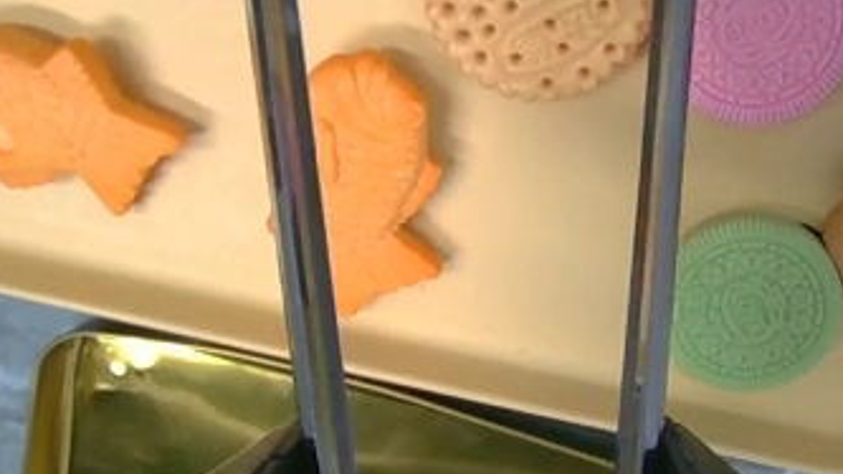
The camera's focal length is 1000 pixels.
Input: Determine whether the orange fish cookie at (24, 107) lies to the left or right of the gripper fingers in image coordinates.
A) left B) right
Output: A) left
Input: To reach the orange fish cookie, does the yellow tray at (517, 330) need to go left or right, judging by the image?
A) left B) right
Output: A) left
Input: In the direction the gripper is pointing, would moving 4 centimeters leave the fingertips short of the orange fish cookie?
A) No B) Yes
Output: B) Yes
